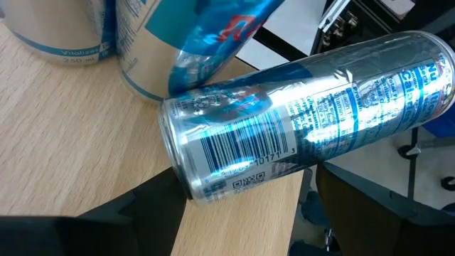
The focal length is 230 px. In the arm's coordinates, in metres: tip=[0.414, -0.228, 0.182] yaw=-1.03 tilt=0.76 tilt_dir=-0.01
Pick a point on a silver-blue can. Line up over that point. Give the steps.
Silver-blue can: pixel (298, 121)
Going straight down, the gripper lands at: (250, 170)
Offset right in the picture ≈ 0.002 m
Offset up in the picture ≈ 0.015 m
Picture right, in the arm's axes = (cos(yaw), sin(yaw)) = (cos(-1.03), sin(-1.03)) = (0.515, -0.857)
Picture up, in the arm's axes = (-sin(yaw), cos(yaw)) = (0.857, 0.515)
Move = offset right × picture right + offset up × picture up = 0.002 × (0.515, -0.857) + 0.015 × (0.857, 0.515) = (0.014, 0.006) m
New position = tip + move = (0.414, -0.228) + (0.014, 0.006) = (0.428, -0.222) m
Distance to move = √(0.014² + 0.006²) = 0.015 m
Lined up already (within 0.02 m)? 0.015 < 0.02, so yes
